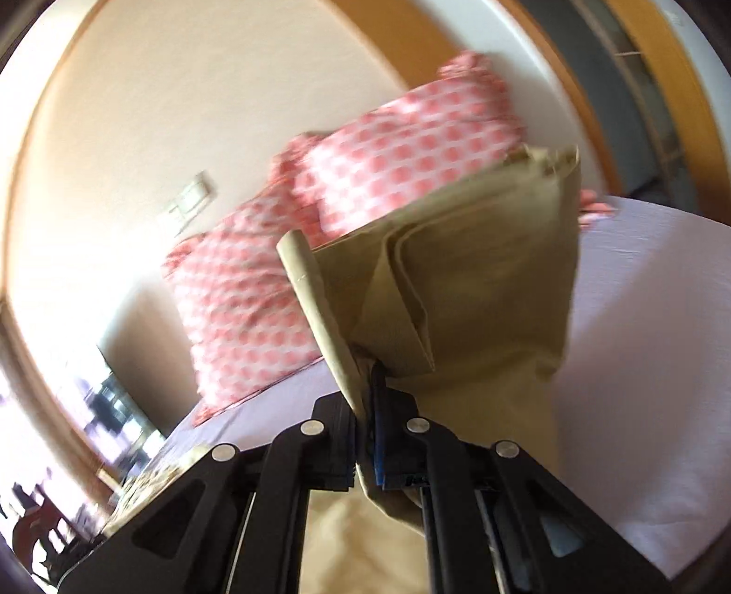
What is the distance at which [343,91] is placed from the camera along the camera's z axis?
49.3 cm

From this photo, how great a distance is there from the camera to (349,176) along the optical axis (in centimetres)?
43.8

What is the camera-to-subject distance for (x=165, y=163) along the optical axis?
578 millimetres

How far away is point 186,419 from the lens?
0.63 metres

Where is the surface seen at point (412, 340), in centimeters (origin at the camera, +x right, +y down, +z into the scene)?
(1.9, 1.7, 11.5)

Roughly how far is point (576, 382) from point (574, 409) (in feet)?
0.09

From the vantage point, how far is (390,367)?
0.12 m

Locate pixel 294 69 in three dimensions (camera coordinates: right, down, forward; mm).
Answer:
(-157, -508, 478)

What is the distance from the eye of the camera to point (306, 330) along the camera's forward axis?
1.655 feet

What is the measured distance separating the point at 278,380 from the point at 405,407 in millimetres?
479

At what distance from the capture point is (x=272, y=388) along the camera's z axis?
0.52 m

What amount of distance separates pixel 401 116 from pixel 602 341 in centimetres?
42.9

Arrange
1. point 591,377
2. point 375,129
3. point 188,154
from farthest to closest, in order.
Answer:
1. point 188,154
2. point 375,129
3. point 591,377

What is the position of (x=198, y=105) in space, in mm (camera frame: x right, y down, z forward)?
(-422, -485, 515)

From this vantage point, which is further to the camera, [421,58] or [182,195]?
[182,195]

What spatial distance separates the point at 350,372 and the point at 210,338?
1.903 feet

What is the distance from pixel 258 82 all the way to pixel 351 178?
382 millimetres

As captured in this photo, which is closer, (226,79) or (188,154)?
(226,79)

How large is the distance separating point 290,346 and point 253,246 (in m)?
0.21

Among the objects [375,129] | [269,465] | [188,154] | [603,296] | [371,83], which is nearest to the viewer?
[269,465]

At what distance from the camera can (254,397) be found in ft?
1.72

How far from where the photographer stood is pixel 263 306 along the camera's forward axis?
54.2cm
